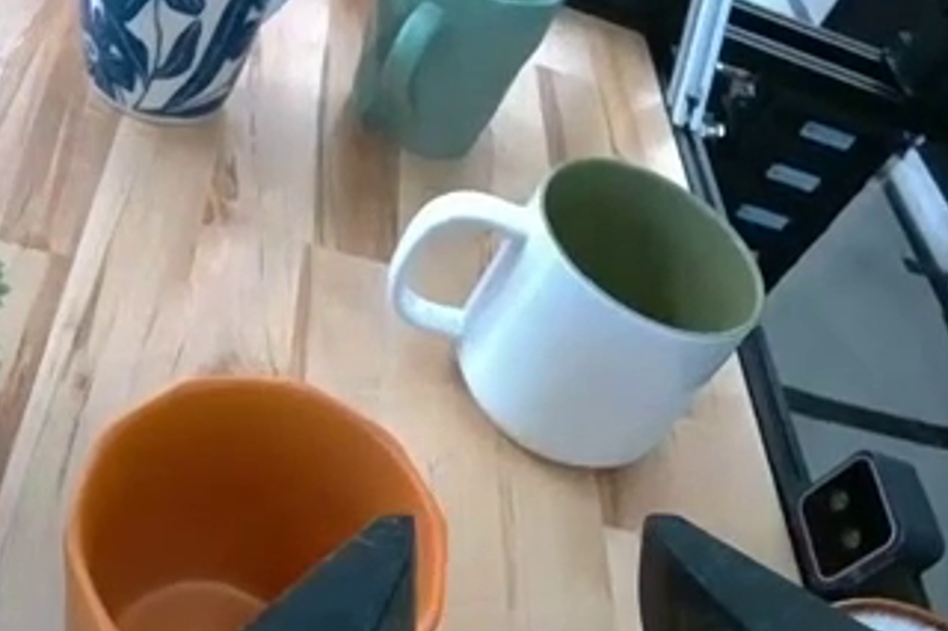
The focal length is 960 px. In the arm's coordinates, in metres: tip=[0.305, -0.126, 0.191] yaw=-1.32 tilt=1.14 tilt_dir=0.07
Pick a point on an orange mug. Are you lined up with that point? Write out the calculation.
Orange mug: pixel (241, 549)
Going straight down, the gripper lands: below the picture
Error right in the picture ~ -0.015 m
Error up in the picture ~ 0.105 m
Picture right, in the arm's axes = (cos(yaw), sin(yaw)) = (cos(-1.32), sin(-1.32)) = (0.248, -0.969)
Picture up, in the arm's axes = (-sin(yaw), cos(yaw)) = (0.969, 0.248)
Move = error right * picture right + error up * picture up = -0.015 * (0.248, -0.969) + 0.105 * (0.969, 0.248) = (0.098, 0.041) m
New position = tip + move = (0.305, -0.126) + (0.098, 0.041) = (0.403, -0.085) m
Length of the move = sqrt(0.098**2 + 0.041**2) = 0.106 m
Lined up (within 0.02 m)? 0.106 >= 0.02, so no
